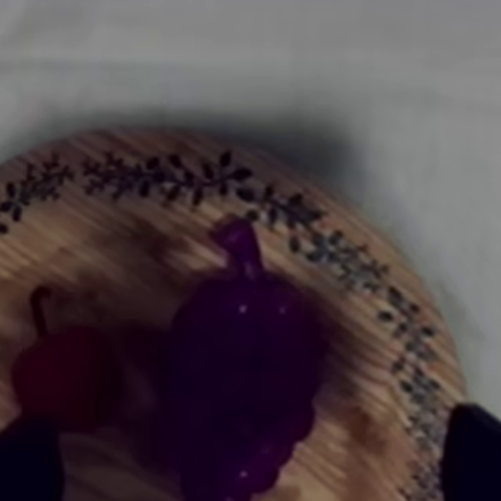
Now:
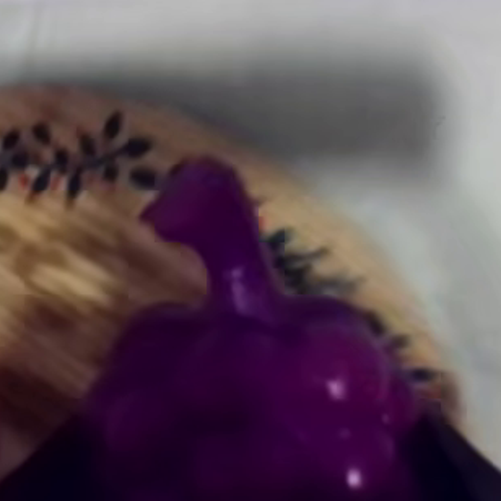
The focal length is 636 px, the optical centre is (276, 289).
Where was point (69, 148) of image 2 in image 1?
[194, 172]
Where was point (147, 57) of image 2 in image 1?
[246, 114]
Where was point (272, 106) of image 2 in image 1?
[329, 152]
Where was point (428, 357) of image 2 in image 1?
[428, 322]
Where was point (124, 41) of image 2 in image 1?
[230, 101]
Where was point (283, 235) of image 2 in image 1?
[336, 236]
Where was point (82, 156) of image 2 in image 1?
[203, 178]
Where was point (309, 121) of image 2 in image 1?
[353, 163]
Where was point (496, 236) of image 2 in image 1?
[476, 246]
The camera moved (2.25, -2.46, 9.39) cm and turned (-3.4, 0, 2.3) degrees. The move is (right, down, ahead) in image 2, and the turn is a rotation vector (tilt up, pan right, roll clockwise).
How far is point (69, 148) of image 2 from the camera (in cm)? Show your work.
Same point in image 1: (194, 172)
Lens distortion: too large to triangulate
Depth ≈ 17.7 cm
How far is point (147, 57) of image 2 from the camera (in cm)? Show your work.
Same point in image 1: (246, 114)
Lens distortion: too large to triangulate
Depth ≈ 18.5 cm
